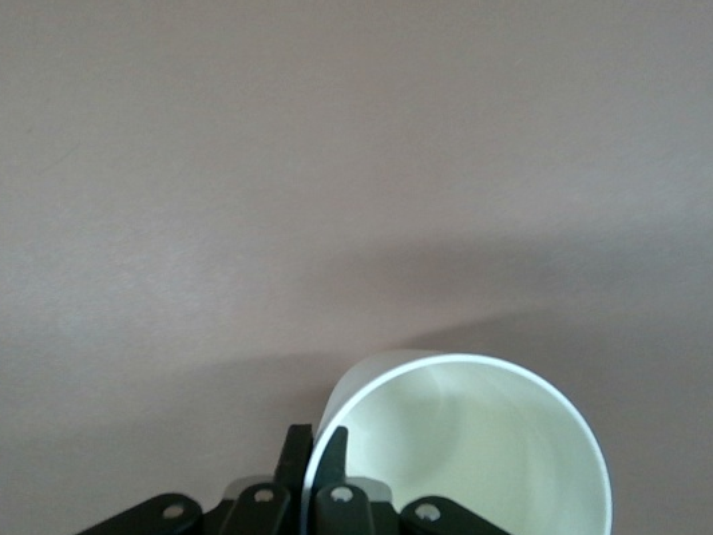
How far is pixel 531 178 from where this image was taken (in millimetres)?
255

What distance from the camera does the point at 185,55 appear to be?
9.78 inches

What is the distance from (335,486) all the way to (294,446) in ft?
0.090

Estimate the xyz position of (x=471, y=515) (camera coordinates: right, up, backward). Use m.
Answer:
(0.024, -0.053, -0.109)

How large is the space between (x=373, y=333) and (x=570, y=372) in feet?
0.323

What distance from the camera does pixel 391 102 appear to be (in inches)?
9.94

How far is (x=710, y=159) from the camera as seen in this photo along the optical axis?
0.851ft

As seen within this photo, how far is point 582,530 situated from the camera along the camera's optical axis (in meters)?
0.146

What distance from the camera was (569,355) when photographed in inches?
10.00

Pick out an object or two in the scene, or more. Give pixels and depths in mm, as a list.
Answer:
- cup [478,460]: 195 mm

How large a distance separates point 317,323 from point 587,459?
135mm

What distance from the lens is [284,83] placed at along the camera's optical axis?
250 millimetres

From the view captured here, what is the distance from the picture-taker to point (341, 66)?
0.252m

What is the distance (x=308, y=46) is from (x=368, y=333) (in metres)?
0.142

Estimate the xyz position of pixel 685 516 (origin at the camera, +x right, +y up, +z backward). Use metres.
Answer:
(0.163, -0.124, -0.255)
